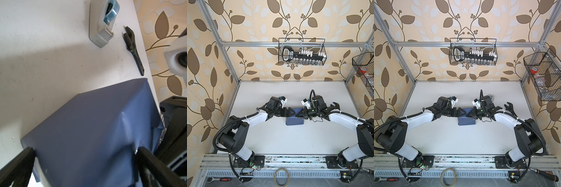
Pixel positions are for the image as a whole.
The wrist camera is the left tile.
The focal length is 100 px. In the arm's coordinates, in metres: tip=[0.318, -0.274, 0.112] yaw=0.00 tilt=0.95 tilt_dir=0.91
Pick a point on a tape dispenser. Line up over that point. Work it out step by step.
Tape dispenser: pixel (99, 24)
Spot straight below the gripper: (85, 153)
Gap right in the picture ≈ 0.095 m
Gap up in the picture ≈ 0.235 m
Picture right, in the arm's axes = (cos(yaw), sin(yaw)) = (cos(0.00), sin(0.00)) = (1.000, 0.000)
Picture up, in the arm's axes = (-sin(yaw), cos(yaw)) = (0.000, 1.000)
Move = gap right × picture right + gap up × picture up = 0.095 × (1.000, 0.000) + 0.235 × (0.000, 1.000) = (0.095, 0.235) m
Target = tip + move = (0.318, -0.274) + (0.095, 0.235) = (0.413, -0.039) m
Length of the move = √(0.095² + 0.235²) = 0.253 m
Lined up before moving (within 0.02 m)? 0.253 ≥ 0.02, so no
